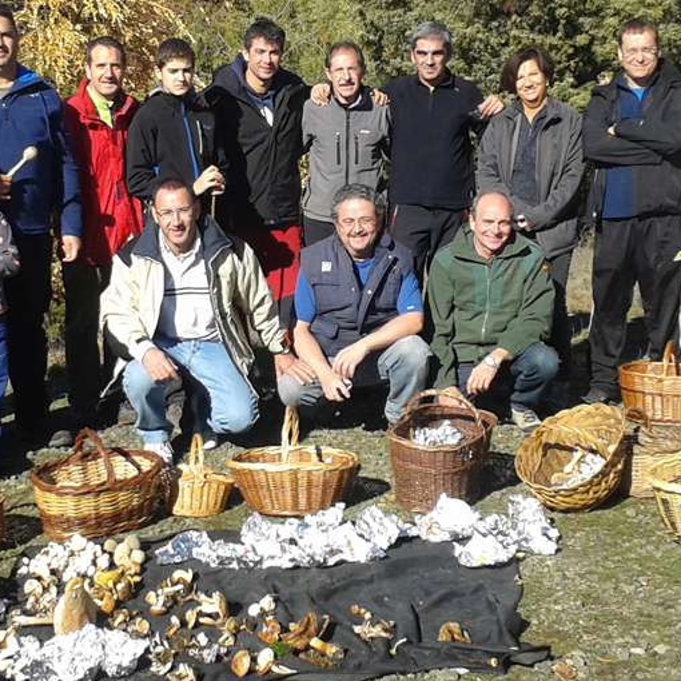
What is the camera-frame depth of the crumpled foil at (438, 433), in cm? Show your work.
Edges: (412, 435), (464, 433)
Actual size across the line of sight ≈ 23.0 cm
Size in pixels = √((464 - 412)² + (435 - 433)²) = 52 px
Focal length ≈ 1050 px
Distance from the camera = focal length × actual size / size in pixels = 1050 × 23.0 / 52 = 464.4 cm
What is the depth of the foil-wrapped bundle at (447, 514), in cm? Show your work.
Edges: (414, 518), (479, 518)
Actual size across the line of sight ≈ 25.0 cm
Size in pixels = 479 - 414 = 65 px
Distance from the camera = focal length × actual size / size in pixels = 1050 × 25.0 / 65 = 403.8 cm
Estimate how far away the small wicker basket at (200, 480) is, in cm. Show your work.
Edges: (196, 433), (196, 517)
Actual size across the line of sight ≈ 35.2 cm
Size in pixels = 517 - 433 = 84 px
Distance from the camera = focal length × actual size / size in pixels = 1050 × 35.2 / 84 = 440.0 cm
